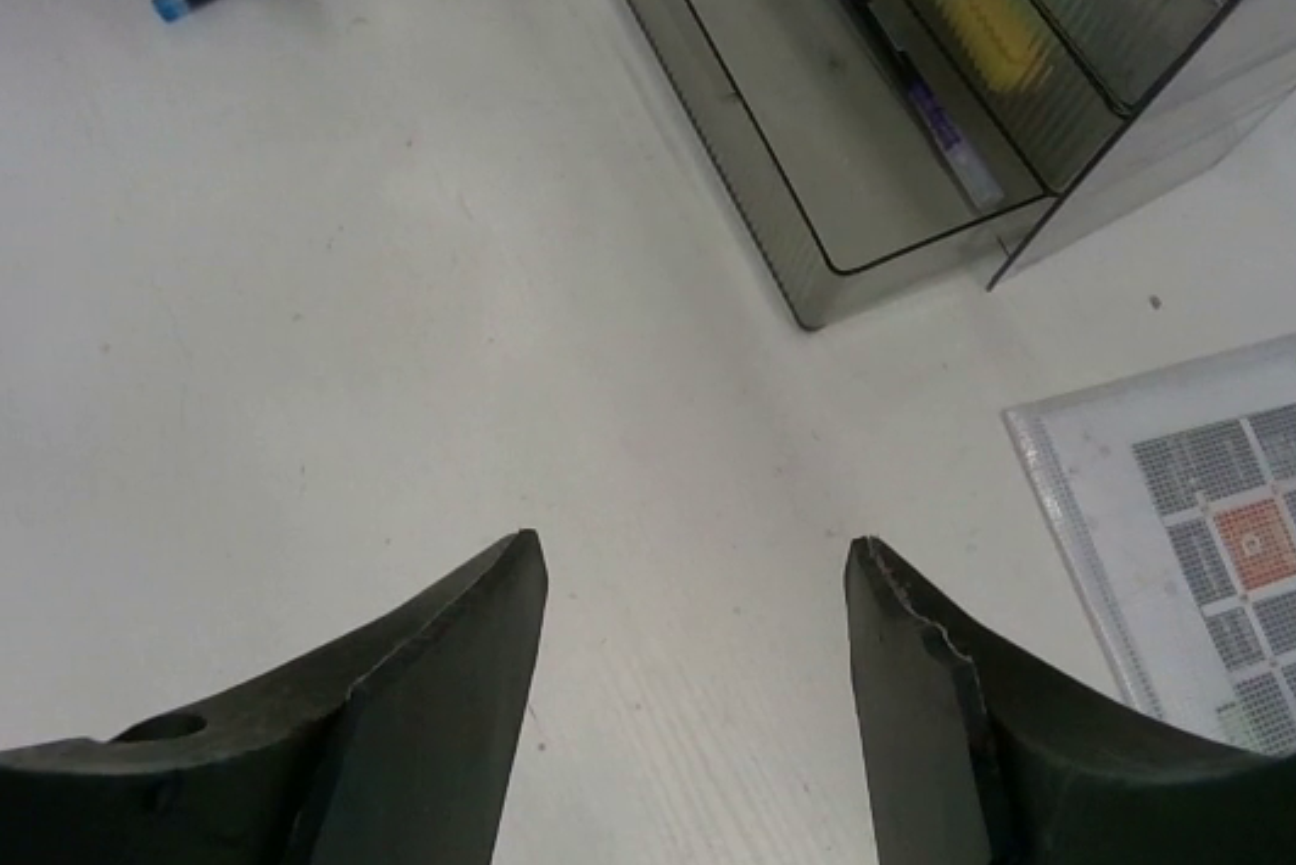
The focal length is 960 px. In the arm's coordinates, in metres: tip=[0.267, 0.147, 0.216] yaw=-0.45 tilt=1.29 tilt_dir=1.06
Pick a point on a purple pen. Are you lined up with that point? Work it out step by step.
Purple pen: at (905, 64)
Spot straight below the gripper: (597, 723)
Gap right in the image ≈ 0.113 m
Gap up in the image ≈ 0.279 m
Image right, in the arm's axes = (cos(yaw), sin(yaw)) = (cos(-0.45), sin(-0.45)) = (0.900, -0.435)
Image up, in the arm's axes = (-sin(yaw), cos(yaw)) = (0.435, 0.900)
Move = gap right × image right + gap up × image up = 0.113 × (0.900, -0.435) + 0.279 × (0.435, 0.900) = (0.223, 0.202) m
New position = tip + move = (0.267, 0.147) + (0.223, 0.202) = (0.490, 0.349) m
Distance to move = √(0.223² + 0.202²) = 0.301 m
Lined up (within 0.02 m)? 0.301 ≥ 0.02, so no
